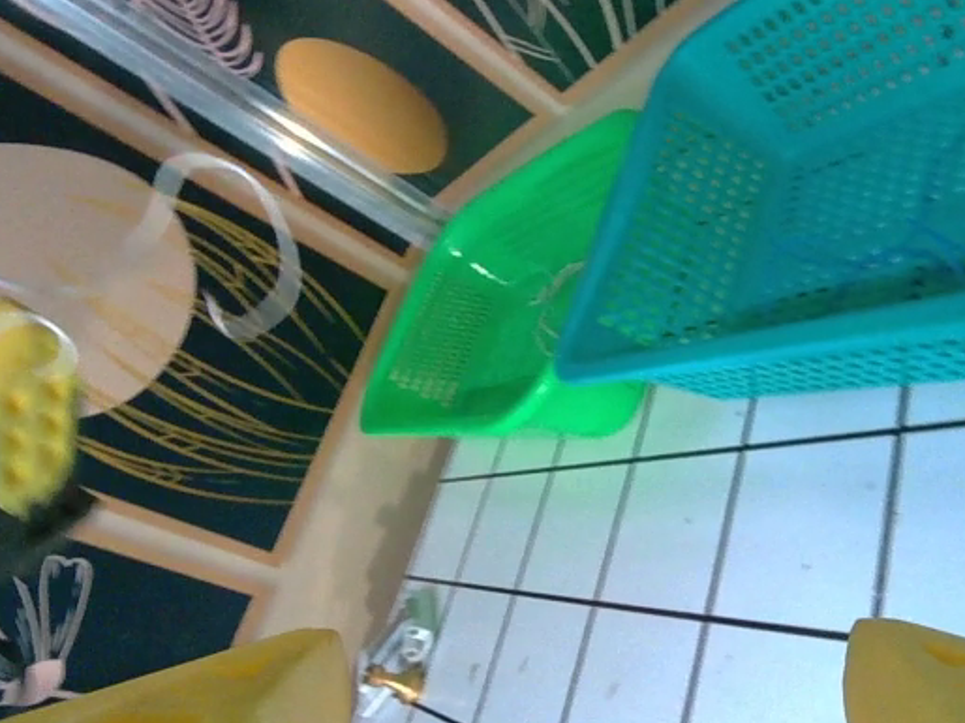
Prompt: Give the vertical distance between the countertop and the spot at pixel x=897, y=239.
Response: It's 0 mm up.

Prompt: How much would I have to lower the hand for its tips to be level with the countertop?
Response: The drop is 238 mm.

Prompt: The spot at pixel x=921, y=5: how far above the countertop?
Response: It's 53 mm up.

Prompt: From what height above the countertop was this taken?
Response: It's 299 mm up.

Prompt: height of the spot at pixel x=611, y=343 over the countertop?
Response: Its height is 81 mm.

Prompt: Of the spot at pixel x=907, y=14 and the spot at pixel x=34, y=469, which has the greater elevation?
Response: It's the spot at pixel x=34, y=469.

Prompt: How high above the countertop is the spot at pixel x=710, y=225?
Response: Its height is 41 mm.

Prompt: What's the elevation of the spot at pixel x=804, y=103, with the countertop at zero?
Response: It's 32 mm up.

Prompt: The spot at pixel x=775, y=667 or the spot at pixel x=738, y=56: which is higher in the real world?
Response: It's the spot at pixel x=738, y=56.

